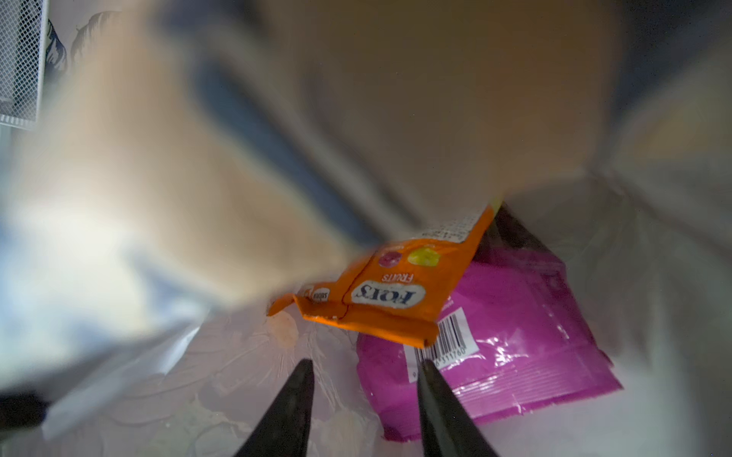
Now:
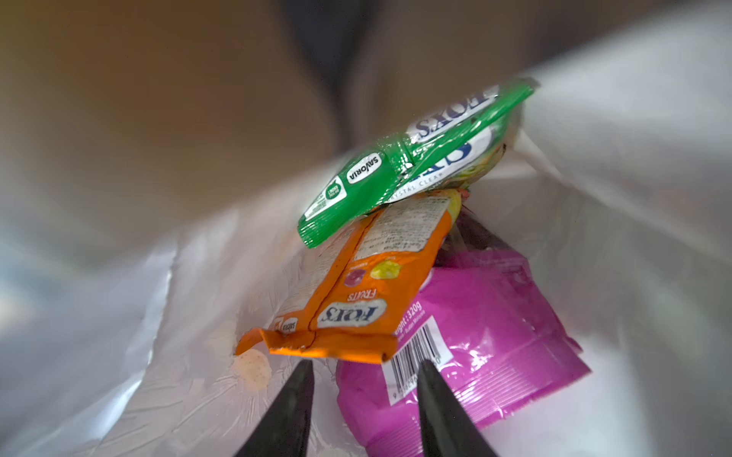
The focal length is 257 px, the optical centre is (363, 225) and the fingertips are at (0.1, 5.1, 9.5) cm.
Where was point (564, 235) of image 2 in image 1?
[609, 243]
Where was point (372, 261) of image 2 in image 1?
[409, 246]
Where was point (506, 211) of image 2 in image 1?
[545, 211]
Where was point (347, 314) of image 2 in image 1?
[382, 294]
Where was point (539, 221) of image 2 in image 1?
[580, 225]
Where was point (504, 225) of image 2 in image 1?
[541, 225]
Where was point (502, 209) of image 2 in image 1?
[543, 210]
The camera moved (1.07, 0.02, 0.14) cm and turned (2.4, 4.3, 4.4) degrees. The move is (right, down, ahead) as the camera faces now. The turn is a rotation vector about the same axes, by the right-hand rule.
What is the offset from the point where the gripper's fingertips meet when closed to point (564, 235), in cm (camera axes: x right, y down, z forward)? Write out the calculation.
In image 1: (609, 243)
Lens distortion: small
Without the rotation = (609, 243) rotated by (-2.4, -4.3, -4.4) degrees = (576, 235)
Disparity in x = 576 - 564 = 12 px
Pixels from centre = 576 - 363 = 213 px
Depth = (focal length * move right - pixels from centre * move ahead) / disparity = (257 * 1.07 - 213 * 0.14) / 12 = (274.99 - 29.82) / 12 = 245.17 / 12 = 20.4 cm
Right of the camera = (x - centre x) * depth / focal length = (564 - 363) * 20.4 / 257 = 16.0 cm
Down from the camera = (y - centre y) * depth / focal length = (235 - 225) * 20.4 / 257 = 0.8 cm
From the fingertips = (right, down, depth) - fingertips = (16.0, 0.8, 20.4) - (0.1, 5.1, 9.5) = (15.9, -4.3, 10.9) cm
Is that point where the fingertips would close? no
